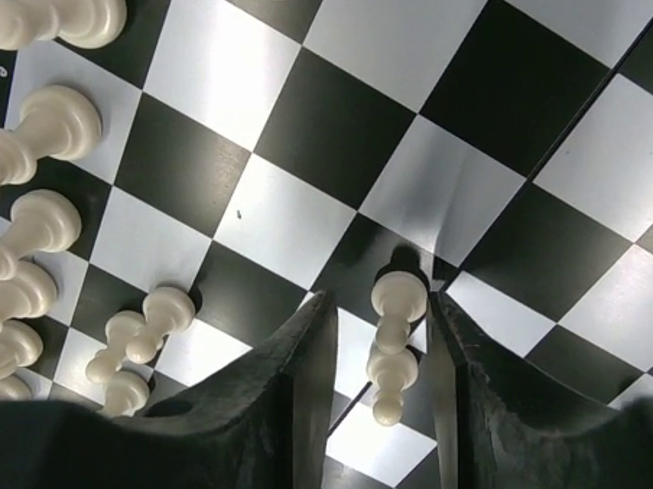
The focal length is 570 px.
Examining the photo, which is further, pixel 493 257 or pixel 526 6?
pixel 493 257

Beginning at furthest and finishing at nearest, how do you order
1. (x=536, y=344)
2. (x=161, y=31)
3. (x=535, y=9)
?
1. (x=536, y=344)
2. (x=161, y=31)
3. (x=535, y=9)

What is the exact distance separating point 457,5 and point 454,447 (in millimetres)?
91

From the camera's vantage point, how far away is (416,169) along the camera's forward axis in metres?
0.142

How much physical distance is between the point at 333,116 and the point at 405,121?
1.8 cm

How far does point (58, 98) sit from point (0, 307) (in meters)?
0.071

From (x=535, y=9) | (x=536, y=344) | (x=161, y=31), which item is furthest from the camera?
(x=536, y=344)

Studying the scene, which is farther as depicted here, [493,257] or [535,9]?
[493,257]

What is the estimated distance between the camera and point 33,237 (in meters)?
0.164

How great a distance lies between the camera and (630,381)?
6.26 inches

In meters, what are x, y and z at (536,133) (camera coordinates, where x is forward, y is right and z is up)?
(0.130, 0.050, 0.026)

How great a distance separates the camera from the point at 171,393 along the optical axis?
20.8 centimetres

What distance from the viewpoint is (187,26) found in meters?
0.137

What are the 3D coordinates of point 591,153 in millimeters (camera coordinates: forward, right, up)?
(129, 63, 22)

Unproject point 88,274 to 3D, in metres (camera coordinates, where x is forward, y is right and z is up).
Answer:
(0.187, -0.075, -0.009)

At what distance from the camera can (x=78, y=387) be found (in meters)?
0.218

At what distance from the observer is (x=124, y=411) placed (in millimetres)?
204

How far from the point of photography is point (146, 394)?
0.681ft

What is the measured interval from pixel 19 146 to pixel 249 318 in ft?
0.259

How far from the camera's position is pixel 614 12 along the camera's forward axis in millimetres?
113

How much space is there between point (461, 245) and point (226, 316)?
7.8 cm

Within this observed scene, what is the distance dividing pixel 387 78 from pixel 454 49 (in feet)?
0.055

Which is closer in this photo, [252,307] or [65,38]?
[65,38]
